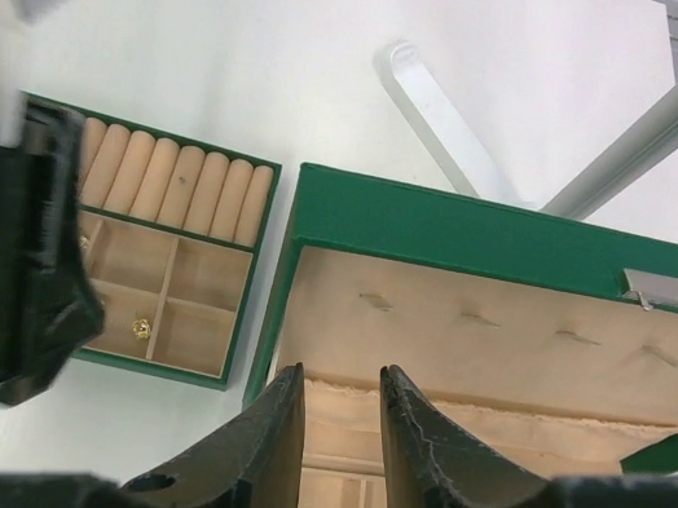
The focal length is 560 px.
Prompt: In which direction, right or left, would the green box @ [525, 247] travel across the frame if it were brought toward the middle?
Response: left

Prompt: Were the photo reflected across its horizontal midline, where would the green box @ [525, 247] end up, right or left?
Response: right

